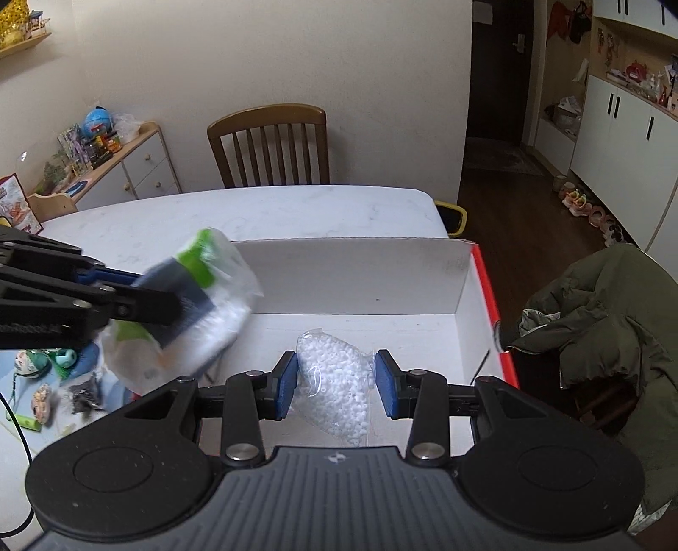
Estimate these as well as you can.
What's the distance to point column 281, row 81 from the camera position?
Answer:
100.5 cm
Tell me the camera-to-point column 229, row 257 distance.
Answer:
16.5 cm
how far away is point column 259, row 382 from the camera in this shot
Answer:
9.6 cm
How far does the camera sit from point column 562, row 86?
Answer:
172.6 cm
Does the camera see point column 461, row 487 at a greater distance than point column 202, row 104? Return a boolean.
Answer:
false
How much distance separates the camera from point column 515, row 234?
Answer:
161.0 cm
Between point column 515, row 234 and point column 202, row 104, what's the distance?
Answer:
173.3 cm
